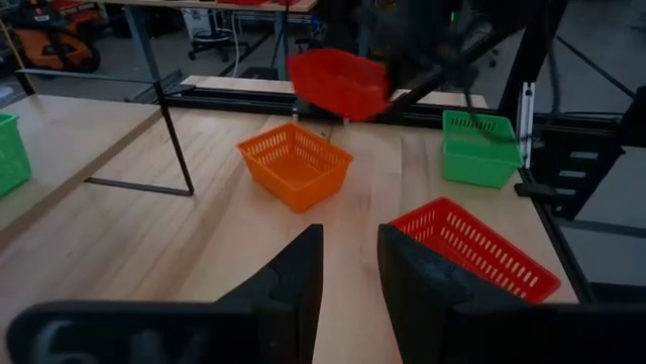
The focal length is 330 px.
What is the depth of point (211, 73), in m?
3.303
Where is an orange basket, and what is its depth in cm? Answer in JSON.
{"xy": [297, 165], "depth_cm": 58.5}
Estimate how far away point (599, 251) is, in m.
1.637
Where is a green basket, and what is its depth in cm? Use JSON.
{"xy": [482, 161], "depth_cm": 50.6}
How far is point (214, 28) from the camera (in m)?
3.699
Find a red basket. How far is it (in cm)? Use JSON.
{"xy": [440, 223], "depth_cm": 44.1}
